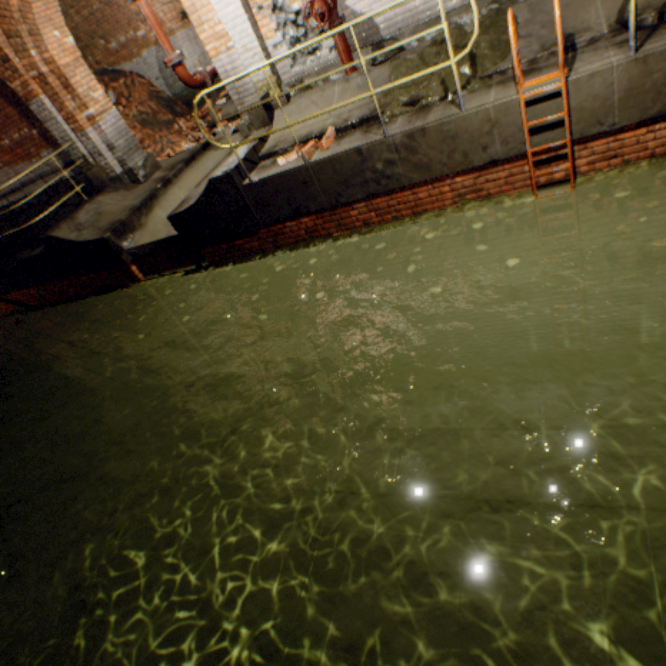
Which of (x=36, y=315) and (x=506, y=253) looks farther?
(x=36, y=315)

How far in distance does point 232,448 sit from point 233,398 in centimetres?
124

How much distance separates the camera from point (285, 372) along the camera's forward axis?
10.4m

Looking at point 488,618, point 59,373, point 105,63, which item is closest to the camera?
point 488,618

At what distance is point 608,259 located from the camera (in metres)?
6.41

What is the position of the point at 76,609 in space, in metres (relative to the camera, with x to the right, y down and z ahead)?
(-5.18, 5.61, 9.08)

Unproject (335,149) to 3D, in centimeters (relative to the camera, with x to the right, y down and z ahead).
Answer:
(4, -260, 667)

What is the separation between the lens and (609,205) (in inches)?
233

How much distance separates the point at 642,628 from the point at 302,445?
6.24 meters

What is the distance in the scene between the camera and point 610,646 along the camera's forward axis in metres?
5.36

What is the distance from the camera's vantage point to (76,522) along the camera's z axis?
37.1ft

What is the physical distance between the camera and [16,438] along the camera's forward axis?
14.5 meters

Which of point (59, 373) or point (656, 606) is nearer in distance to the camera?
point (656, 606)

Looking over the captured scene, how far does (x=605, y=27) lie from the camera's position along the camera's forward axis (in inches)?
214

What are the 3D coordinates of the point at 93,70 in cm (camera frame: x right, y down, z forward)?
(-742, -810, 1478)

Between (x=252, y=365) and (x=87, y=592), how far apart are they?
579 centimetres

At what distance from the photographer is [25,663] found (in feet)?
28.6

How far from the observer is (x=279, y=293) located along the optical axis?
28.6 ft

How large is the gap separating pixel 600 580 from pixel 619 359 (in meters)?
3.37

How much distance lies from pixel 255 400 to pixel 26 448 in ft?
28.5

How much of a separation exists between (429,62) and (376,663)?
876cm

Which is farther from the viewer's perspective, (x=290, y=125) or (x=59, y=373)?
(x=59, y=373)

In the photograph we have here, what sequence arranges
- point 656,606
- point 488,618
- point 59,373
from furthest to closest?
point 59,373
point 488,618
point 656,606
